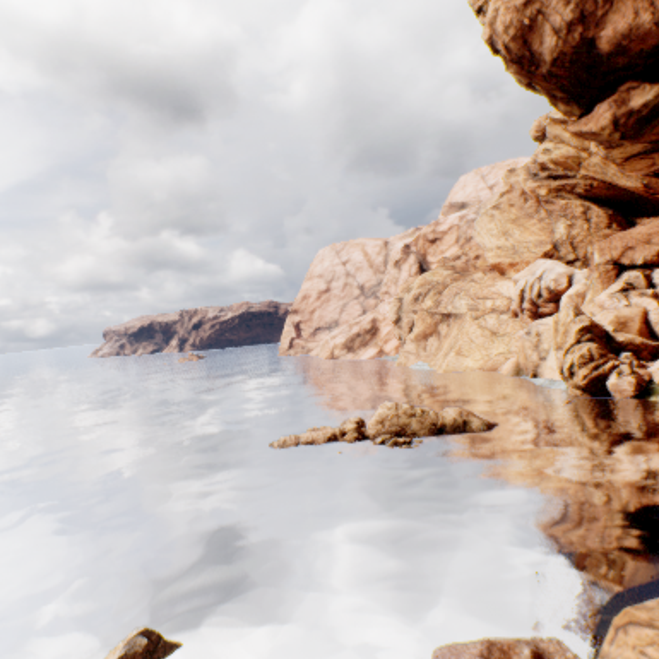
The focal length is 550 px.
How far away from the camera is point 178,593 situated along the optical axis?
21.5 meters

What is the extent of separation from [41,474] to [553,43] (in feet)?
143

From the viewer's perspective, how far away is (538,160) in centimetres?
7407

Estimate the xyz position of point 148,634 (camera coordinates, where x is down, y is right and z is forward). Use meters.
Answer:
(9.85, -5.98, 17.45)

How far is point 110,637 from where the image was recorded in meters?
18.5

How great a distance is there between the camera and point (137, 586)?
22142 mm

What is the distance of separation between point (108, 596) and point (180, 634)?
4632 mm

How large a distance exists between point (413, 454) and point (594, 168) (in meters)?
46.2

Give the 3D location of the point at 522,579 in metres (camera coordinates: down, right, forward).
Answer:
(9.07, 6.77, 21.83)

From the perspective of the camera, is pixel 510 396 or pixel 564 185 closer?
pixel 510 396

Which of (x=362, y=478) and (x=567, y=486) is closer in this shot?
(x=567, y=486)

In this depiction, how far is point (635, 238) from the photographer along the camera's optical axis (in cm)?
6298

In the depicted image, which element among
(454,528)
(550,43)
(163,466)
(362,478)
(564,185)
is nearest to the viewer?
(454,528)

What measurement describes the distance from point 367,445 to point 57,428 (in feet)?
124

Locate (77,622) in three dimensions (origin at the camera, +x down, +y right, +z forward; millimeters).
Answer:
(10847, -9415, 19553)

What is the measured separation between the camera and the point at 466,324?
84018 millimetres

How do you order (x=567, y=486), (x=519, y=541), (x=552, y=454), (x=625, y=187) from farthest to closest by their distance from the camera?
(x=625, y=187), (x=552, y=454), (x=567, y=486), (x=519, y=541)

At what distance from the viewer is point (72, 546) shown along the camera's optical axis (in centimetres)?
2628

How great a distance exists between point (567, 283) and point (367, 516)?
53.3 meters

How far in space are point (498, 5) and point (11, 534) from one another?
131 ft

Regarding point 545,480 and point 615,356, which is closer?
point 545,480

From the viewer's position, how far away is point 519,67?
31241mm

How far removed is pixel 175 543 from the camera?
2625cm
